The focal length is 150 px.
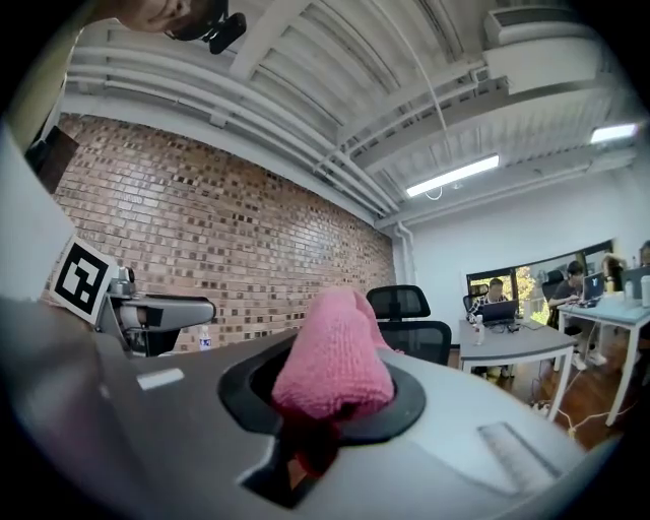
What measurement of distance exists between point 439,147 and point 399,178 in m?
0.779

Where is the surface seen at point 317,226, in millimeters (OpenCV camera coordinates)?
(-104, -337, 1687)

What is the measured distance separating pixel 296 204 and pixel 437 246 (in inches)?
103.45

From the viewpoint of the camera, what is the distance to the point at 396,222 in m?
2.619

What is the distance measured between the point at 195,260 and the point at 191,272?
0.273 ft

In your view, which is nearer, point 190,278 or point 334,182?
point 190,278

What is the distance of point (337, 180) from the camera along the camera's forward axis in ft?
5.935

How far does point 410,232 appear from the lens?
275.3 centimetres

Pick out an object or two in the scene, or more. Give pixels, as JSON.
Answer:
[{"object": "cloth", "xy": [331, 358]}]

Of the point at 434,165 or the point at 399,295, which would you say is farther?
the point at 434,165

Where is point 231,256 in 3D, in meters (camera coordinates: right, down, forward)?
(-0.686, -0.005, 0.997)

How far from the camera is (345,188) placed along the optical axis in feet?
6.266

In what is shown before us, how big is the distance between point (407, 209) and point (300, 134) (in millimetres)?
2132

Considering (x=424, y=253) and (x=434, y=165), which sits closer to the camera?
(x=434, y=165)

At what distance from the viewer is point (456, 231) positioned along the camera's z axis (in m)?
2.285

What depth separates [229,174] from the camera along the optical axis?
3.426ft

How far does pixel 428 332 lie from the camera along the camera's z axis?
0.587 meters

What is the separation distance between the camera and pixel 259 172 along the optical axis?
125.7cm
